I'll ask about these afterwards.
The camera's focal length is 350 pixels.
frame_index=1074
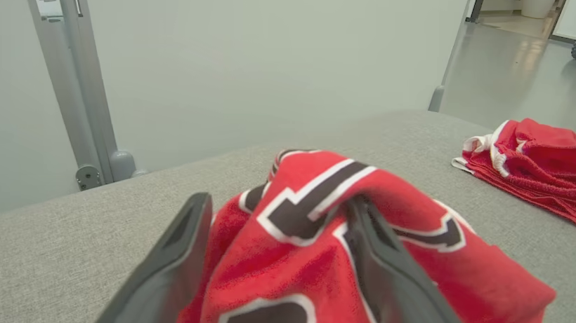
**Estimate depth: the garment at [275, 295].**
3.4 inches

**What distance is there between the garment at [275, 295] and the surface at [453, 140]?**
18.4 inches

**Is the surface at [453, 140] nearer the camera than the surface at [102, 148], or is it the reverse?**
the surface at [453, 140]

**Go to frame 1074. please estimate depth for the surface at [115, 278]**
8.2 inches

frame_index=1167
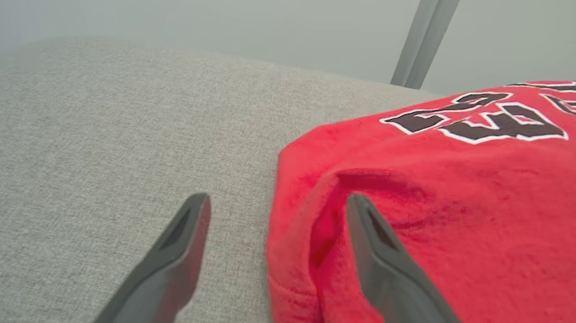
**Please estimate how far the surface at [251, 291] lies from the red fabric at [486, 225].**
4.6 inches

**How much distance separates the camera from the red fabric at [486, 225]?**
6.3 inches

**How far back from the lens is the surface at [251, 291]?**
6.6 inches

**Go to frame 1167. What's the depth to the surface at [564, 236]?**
6.2 inches

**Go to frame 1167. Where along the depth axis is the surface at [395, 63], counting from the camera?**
28.0 inches

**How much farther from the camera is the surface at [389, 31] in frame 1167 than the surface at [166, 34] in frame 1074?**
4.7 inches

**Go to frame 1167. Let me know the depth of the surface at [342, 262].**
6.1 inches

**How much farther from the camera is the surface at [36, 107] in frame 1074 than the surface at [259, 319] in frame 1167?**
12.8 inches

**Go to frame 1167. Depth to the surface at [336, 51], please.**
27.8 inches

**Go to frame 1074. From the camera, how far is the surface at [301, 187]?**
3.6 inches

